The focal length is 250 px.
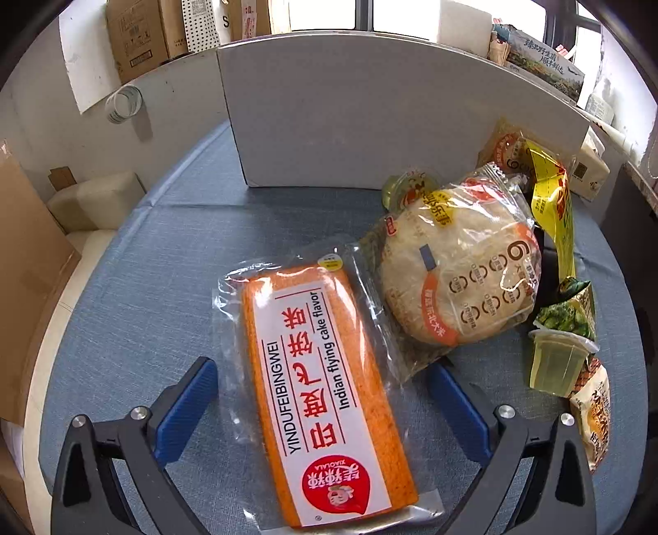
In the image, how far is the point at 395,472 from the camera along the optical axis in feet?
0.247

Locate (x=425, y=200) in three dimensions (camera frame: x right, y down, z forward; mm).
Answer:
(50, -42, 113)

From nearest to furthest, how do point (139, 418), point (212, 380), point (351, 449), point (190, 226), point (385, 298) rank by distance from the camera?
point (139, 418) → point (351, 449) → point (212, 380) → point (385, 298) → point (190, 226)

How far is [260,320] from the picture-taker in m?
0.114

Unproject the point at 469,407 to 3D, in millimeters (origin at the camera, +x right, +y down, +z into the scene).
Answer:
(51, 43, 71)

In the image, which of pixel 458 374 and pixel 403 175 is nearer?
pixel 458 374

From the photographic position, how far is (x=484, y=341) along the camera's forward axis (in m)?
0.119

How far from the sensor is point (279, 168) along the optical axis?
178 mm

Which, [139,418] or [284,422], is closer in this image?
[139,418]

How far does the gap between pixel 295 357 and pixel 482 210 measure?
0.345 ft

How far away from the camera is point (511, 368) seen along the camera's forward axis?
10.9cm

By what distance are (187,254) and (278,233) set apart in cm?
6.7

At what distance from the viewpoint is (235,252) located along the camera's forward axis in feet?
0.512

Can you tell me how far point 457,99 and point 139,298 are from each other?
247mm

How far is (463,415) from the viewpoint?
74 millimetres

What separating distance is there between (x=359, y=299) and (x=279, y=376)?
2.29 inches

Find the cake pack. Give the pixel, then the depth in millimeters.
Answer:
(321, 395), 95 millimeters

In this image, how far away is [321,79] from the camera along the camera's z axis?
11.5cm
